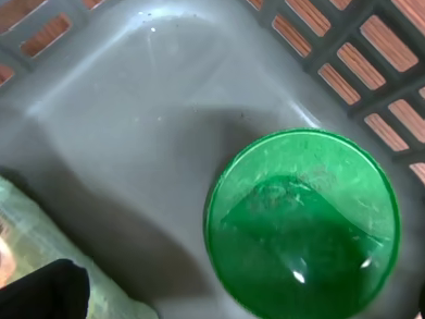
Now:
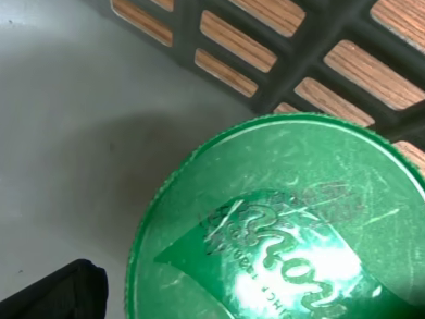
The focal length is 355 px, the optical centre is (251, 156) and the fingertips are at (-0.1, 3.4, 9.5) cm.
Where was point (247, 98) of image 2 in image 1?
[347, 105]
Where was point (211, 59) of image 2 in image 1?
[332, 72]
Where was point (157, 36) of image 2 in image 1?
[298, 48]
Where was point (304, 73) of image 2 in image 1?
[401, 96]
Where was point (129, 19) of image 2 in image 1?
[282, 32]
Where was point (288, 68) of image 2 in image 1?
[390, 91]
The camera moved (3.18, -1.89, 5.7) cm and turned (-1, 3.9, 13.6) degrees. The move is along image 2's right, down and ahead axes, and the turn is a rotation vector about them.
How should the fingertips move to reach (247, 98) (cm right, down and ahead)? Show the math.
In image 1: (347, 105)
Lens distortion: small
Without the rotation = (347, 105) rotated by (1, -3.9, -13.6) degrees = (307, 81)
Shift in x = 307 − 247 = 60 px
Pixels from centre = 307 − 251 = 56 px
Depth = (focal length × move right − pixels from centre × move ahead) ÷ shift = (355 × 3.18 − 56 × 5.7) ÷ 60 = (1128.9 − 319.2) ÷ 60 = 809.7 ÷ 60 = 13.5 cm
Right of the camera = (x − centre x) × depth ÷ focal length = (247 − 251) × 13.5 ÷ 355 = -0.2 cm
Down from the camera = (y − centre y) × depth ÷ focal length = (98 − 156) × 13.5 ÷ 355 = -2.2 cm
Offset = (right, down, depth) − fingertips = (-0.2, -2.2, 13.5) − (-0.1, 3.4, 9.5) = (-0.1, -5.6, 4.0) cm
Between the fingers? no
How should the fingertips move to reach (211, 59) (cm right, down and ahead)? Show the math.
In image 1: (332, 72)
Lens distortion: small
Without the rotation = (332, 72) rotated by (1, -3.9, -13.6) degrees = (285, 53)
Shift in x = 285 − 211 = 74 px
Pixels from centre = 285 − 251 = 34 px
Depth = (focal length × move right − pixels from centre × move ahead) ÷ shift = (355 × 3.18 − 34 × 5.7) ÷ 74 = (1128.9 − 193.8) ÷ 74 = 935.1 ÷ 74 = 12.6 cm
Right of the camera = (x − centre x) × depth ÷ focal length = (211 − 251) × 12.6 ÷ 355 = -1.4 cm
Down from the camera = (y − centre y) × depth ÷ focal length = (59 − 156) × 12.6 ÷ 355 = -3.4 cm
Offset = (right, down, depth) − fingertips = (-1.4, -3.4, 12.6) − (-0.1, 3.4, 9.5) = (-1.3, -6.8, 3.1) cm
Between the fingers? no
